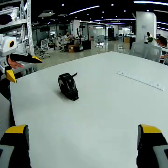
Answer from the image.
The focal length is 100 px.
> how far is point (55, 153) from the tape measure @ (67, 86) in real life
Close to 231 millimetres.
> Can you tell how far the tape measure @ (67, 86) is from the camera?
It's 354 millimetres away.
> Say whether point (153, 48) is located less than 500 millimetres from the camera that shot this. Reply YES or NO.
NO
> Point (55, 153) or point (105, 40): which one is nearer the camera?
I'd say point (55, 153).
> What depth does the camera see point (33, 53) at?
About 970 millimetres.
